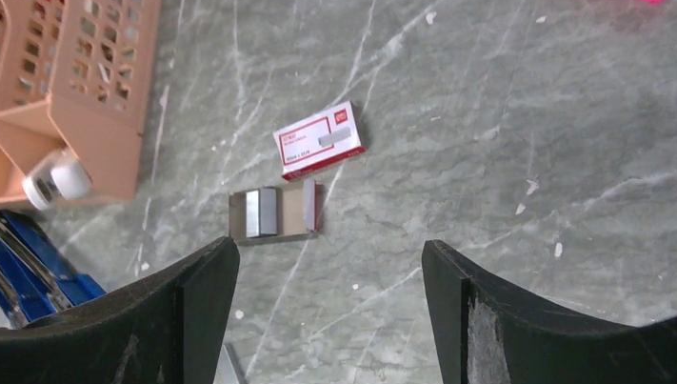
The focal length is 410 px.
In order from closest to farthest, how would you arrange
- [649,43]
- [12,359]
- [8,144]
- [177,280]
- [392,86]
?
[12,359]
[177,280]
[649,43]
[392,86]
[8,144]

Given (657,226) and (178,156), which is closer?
(657,226)

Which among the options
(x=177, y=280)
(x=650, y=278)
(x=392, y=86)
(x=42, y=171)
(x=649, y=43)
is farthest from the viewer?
(x=42, y=171)

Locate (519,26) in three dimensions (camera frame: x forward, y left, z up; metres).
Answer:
(0.279, -0.123, 0.113)

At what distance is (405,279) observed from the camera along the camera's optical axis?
0.27 m

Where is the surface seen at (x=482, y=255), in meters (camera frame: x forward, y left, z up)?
(0.255, -0.090, -0.040)

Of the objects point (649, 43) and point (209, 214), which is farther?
point (209, 214)

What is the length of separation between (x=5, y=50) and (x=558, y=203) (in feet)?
1.56

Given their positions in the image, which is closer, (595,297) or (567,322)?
(567,322)

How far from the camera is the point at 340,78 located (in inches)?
12.95

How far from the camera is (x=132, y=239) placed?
1.253 ft

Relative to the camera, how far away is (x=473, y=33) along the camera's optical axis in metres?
0.29

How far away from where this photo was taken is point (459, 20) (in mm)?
298

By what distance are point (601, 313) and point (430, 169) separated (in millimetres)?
130

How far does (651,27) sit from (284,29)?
269 mm

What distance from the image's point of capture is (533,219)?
0.812 feet

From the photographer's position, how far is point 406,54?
310mm

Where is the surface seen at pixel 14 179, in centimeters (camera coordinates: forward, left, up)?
(43.6, 34.1, 1.3)

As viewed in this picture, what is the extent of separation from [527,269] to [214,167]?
10.18 inches

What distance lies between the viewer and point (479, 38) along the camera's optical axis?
289 millimetres

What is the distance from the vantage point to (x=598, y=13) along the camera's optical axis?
0.26 metres

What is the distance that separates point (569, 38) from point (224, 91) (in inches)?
10.94

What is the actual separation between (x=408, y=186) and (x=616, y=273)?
13.2 centimetres
